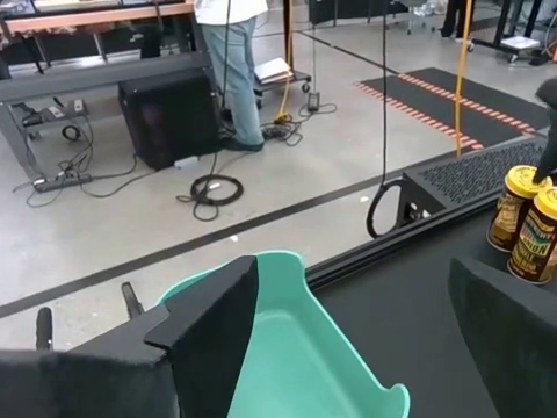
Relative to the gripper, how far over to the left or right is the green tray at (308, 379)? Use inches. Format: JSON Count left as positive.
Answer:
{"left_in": 0.8}
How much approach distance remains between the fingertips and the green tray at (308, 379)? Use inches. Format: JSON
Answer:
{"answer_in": 7.3}
